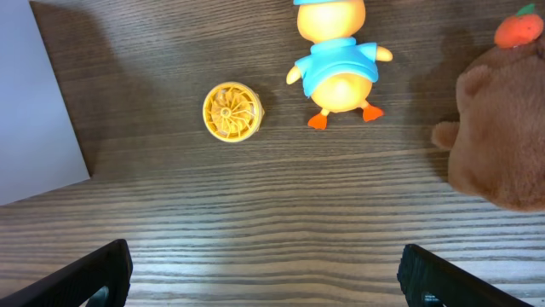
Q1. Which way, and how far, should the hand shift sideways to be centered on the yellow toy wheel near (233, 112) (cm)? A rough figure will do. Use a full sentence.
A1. Compared with the fingertips, the yellow toy wheel near (233, 112) sits off to the side by 3cm to the left.

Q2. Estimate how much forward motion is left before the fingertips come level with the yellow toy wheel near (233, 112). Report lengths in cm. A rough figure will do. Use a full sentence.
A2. The along-axis distance from the fingertips to the yellow toy wheel near (233, 112) works out to 16cm.

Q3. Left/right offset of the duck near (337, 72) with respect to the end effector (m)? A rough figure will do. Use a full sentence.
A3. Seen from the wrist camera, the duck near (337, 72) is offset from the fingertips by 0.05m to the right.

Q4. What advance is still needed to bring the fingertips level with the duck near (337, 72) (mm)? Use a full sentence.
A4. The forward offset of the duck near (337, 72) from the gripper's fingertips along the approach axis is 127mm.

